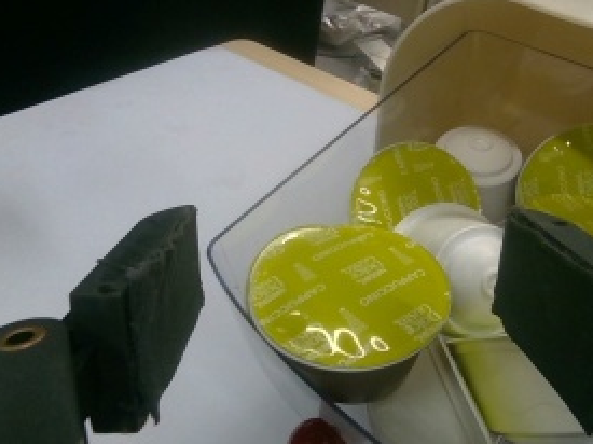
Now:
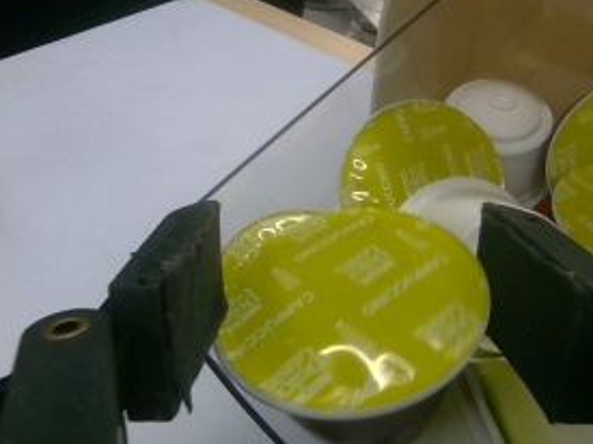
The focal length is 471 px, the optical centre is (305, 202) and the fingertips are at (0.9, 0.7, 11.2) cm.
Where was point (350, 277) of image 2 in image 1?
[352, 277]
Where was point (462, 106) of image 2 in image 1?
[448, 147]
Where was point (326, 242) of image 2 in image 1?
[336, 248]
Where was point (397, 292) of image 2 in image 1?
[386, 291]
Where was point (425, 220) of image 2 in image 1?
[412, 241]
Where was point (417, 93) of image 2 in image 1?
[413, 136]
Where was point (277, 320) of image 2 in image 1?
[297, 301]
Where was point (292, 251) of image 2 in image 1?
[310, 251]
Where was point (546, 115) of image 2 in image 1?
[517, 155]
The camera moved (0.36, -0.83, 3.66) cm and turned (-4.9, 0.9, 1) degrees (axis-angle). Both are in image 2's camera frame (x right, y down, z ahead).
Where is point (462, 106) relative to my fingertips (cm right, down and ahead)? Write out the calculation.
In image 1: (448, 147)
Lens distortion: small
With the camera's turn undone = (448, 147) rotated by (4.9, -0.9, -1) degrees = (441, 104)
Shift in x = 441 - 462 = -21 px
Pixels from centre = 441 - 305 = 136 px
Depth = (focal length × move right - pixels from centre × move ahead) / shift = (471 × 0.36 - 136 × 3.66) / (-21) = (169.56 - 497.76) / (-21) = -328.2 / (-21) = 15.6 cm
Right of the camera = (x - centre x) × depth / focal length = (462 - 305) × 15.6 / 471 = 5.2 cm
Down from the camera = (y - centre y) × depth / focal length = (106 - 202) × 15.6 / 471 = -3.2 cm
From the fingertips = (right, down, depth) - fingertips = (5.2, -3.2, 15.6) - (0.9, 0.7, 11.2) = (4.3, -3.9, 4.4) cm
Would the fingertips close on that exact spot? no
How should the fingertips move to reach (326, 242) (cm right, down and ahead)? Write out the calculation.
In image 1: (336, 248)
Lens distortion: small
With the camera's turn undone = (336, 248) rotated by (4.9, -0.9, -1) degrees = (329, 207)
Shift in y = 207 - 242 = -35 px
Pixels from centre = 207 - 202 = 5 px
Depth = (focal length × move down - pixels from centre × move ahead) / shift = (471 × (-0.83) - 5 × 3.66) / (-35) = (-390.93 - 18.3) / (-35) = -409.23 / (-35) = 11.7 cm
Right of the camera = (x - centre x) × depth / focal length = (326 - 305) × 11.7 / 471 = 0.5 cm
Down from the camera = (y - centre y) × depth / focal length = (242 - 202) × 11.7 / 471 = 1.0 cm
From the fingertips = (right, down, depth) - fingertips = (0.5, 1.0, 11.7) - (0.9, 0.7, 11.2) = (-0.4, 0.3, 0.5) cm
Would the fingertips close on that exact spot? yes
